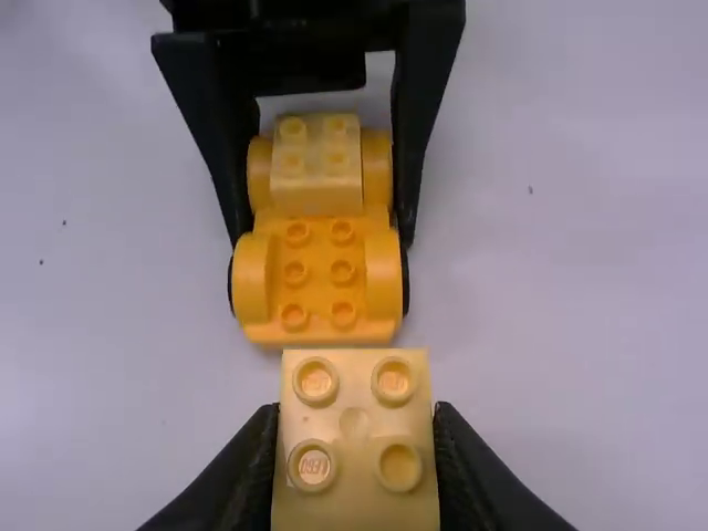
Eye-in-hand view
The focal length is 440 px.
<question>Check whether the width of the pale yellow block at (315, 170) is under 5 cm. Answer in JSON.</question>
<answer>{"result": true}</answer>
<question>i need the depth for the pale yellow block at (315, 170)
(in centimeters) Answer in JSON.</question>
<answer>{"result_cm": 15.1}</answer>
